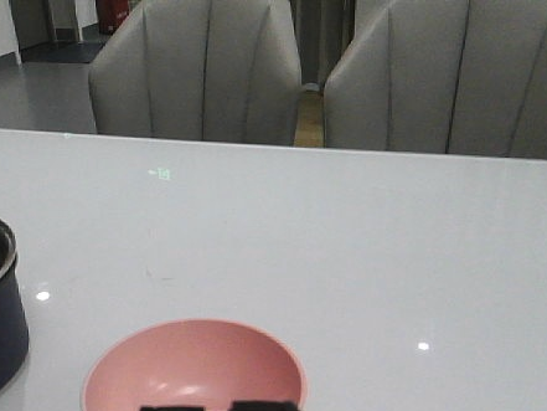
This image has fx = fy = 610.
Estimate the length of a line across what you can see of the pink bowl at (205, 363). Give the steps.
True size ≈ 13.5 cm
Edges: (82, 400), (299, 366)
Size in the image = √((299 - 82)² + (400 - 366)²) = 220 px
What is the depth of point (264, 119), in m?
1.273
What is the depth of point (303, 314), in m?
0.527
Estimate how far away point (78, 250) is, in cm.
65.3
